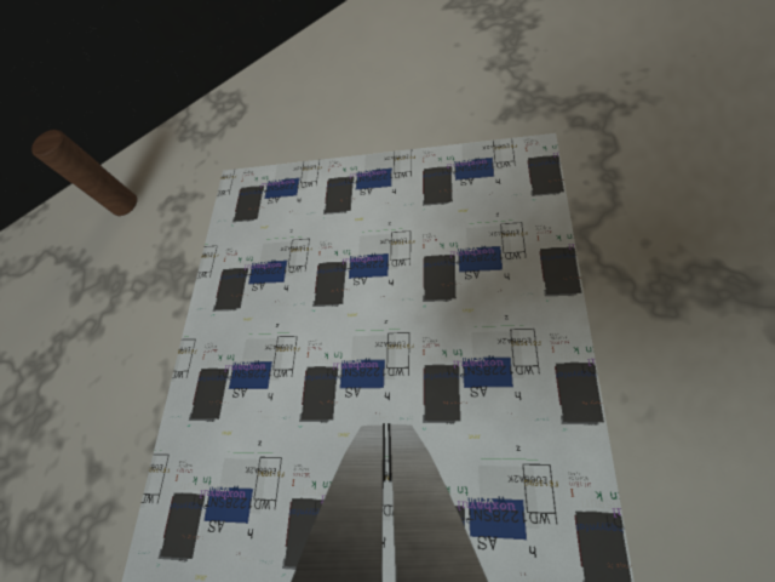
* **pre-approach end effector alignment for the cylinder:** 17.6 centimetres left / 9.1 centimetres up.
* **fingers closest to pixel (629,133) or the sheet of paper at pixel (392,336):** The sheet of paper.
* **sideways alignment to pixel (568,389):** 8.0 centimetres right.
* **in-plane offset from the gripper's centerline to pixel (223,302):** 9.1 centimetres left / 2.0 centimetres up.
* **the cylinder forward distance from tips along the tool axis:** 12.7 centimetres.
